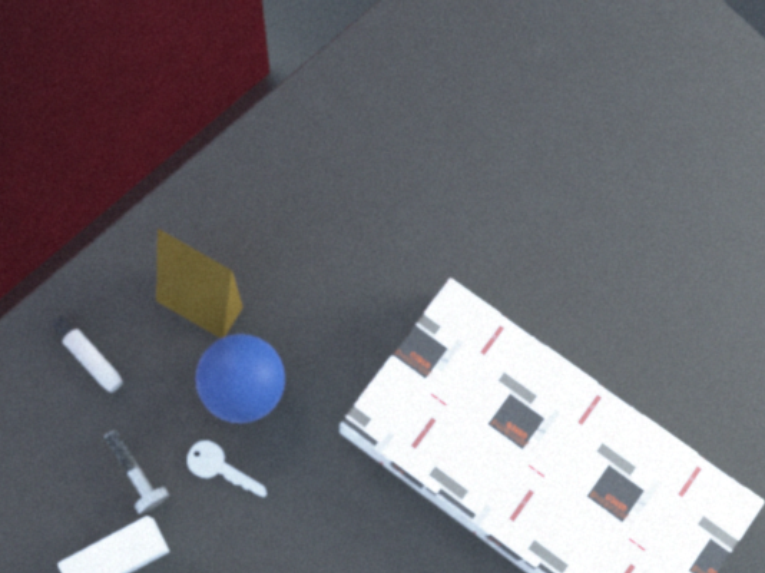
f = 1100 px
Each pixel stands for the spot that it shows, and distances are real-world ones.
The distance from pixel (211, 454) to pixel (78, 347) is 9.8 cm.
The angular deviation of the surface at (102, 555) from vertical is 90 deg.
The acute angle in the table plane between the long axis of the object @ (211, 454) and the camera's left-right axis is 30 deg.
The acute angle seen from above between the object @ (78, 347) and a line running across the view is 46 deg.
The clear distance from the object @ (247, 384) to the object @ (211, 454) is 1.8 cm.
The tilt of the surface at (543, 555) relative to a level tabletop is 0 deg.
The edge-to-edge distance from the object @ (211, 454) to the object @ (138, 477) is 1.8 cm.
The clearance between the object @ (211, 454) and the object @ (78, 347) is 5.6 cm.
